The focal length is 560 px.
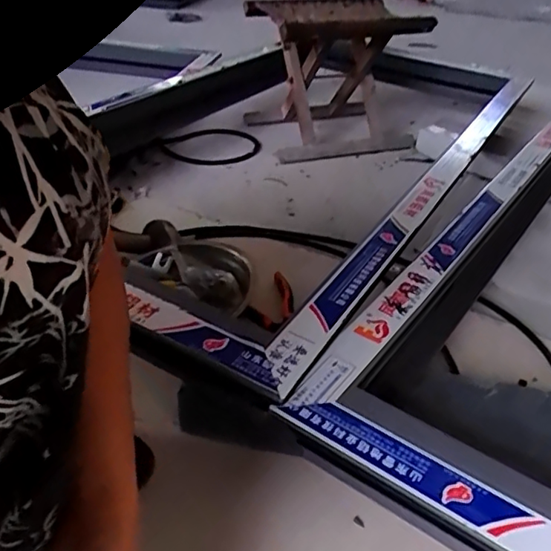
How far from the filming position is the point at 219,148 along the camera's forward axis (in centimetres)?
131.6

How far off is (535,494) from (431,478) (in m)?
0.070

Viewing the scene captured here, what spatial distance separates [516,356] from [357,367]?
33.7 centimetres

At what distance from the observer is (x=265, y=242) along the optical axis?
2.879 feet

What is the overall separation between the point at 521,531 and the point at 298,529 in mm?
214

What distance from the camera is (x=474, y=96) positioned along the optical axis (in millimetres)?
1317

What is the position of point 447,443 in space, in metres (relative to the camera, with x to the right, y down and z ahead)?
(0.127, 0.124, 0.415)

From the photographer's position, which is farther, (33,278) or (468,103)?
(468,103)

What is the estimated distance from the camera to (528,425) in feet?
1.723

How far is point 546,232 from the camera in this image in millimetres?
915

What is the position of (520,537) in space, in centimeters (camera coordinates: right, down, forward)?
(15.8, 16.8, 36.2)

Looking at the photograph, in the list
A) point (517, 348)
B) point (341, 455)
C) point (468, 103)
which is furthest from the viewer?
point (468, 103)

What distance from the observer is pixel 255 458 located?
0.571 metres

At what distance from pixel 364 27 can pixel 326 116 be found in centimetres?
23.8

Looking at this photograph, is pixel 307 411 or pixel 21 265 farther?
pixel 307 411

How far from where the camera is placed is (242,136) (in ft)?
4.218

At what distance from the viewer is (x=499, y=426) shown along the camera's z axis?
53.3cm

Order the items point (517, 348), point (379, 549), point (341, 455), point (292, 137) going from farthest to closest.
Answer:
point (292, 137)
point (517, 348)
point (379, 549)
point (341, 455)

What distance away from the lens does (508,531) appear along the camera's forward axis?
1.196 ft

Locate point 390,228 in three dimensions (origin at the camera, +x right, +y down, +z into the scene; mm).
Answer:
(135, -56, 665)

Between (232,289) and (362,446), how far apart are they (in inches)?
12.74

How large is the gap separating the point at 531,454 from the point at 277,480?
23.8 centimetres

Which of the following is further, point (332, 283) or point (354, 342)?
point (332, 283)
